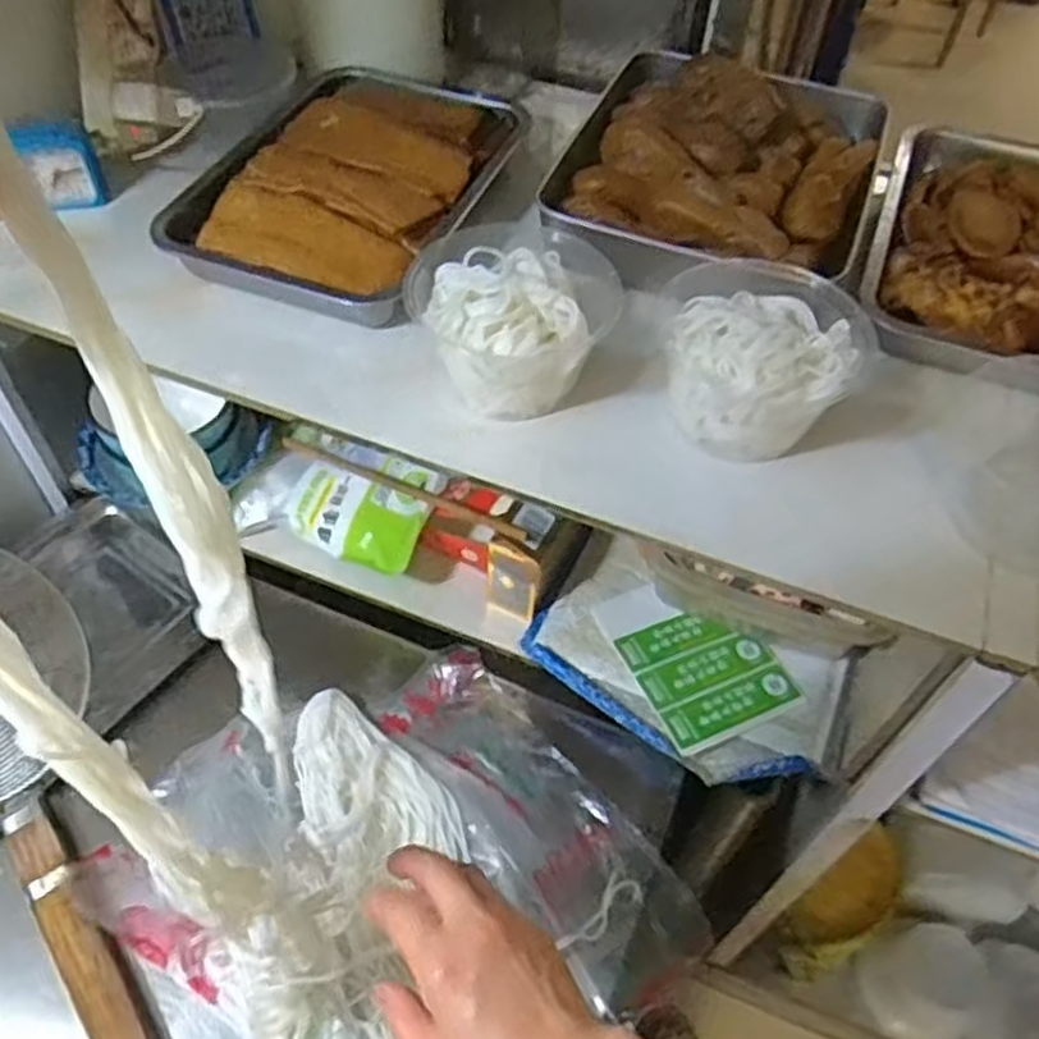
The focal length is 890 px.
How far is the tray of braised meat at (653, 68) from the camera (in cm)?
73.9
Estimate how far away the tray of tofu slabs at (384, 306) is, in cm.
74.2
